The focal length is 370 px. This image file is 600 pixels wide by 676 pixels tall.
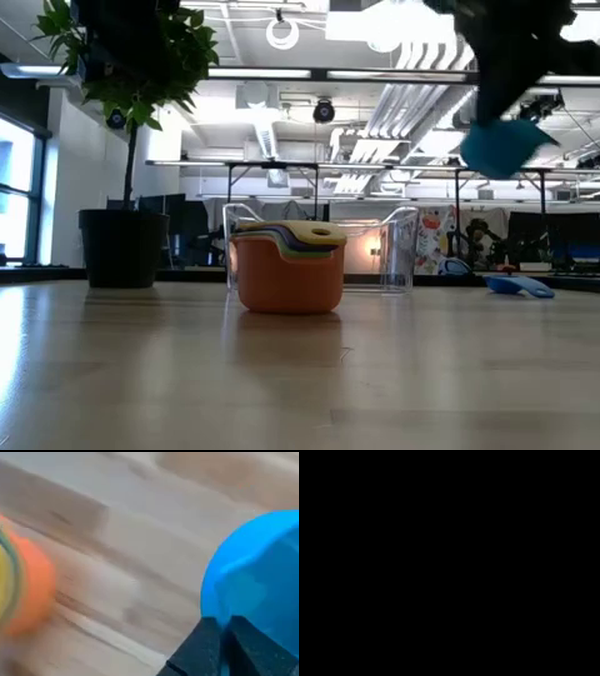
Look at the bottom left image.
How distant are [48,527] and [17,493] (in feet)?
0.140

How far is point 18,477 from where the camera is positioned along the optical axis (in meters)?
0.329

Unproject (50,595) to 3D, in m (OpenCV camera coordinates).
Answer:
(-0.077, 0.025, 0.298)

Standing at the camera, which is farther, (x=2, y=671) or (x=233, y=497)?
(x=2, y=671)

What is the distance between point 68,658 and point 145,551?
0.105m

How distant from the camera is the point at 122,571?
29.5 centimetres

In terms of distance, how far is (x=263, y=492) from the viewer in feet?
0.899

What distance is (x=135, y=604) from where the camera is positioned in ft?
0.947

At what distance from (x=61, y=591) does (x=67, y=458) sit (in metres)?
0.113

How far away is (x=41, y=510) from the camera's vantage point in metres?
0.320

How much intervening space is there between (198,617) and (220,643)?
0.194 metres

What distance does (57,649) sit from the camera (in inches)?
11.84

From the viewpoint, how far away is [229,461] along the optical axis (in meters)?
0.284

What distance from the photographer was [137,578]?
0.291 meters

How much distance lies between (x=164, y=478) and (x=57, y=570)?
115mm

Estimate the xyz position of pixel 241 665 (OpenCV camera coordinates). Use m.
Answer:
(0.020, 0.022, 0.079)

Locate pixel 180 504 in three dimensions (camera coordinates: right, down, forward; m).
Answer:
(0.025, -0.047, 0.289)

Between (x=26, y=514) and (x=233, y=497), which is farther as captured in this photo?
(x=26, y=514)

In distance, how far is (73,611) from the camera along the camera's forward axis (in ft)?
0.987

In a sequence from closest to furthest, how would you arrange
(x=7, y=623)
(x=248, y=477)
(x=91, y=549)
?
(x=7, y=623), (x=248, y=477), (x=91, y=549)

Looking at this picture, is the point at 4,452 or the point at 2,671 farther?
the point at 4,452

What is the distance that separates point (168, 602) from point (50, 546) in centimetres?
11.0

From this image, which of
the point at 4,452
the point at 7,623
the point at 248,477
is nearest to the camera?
the point at 7,623
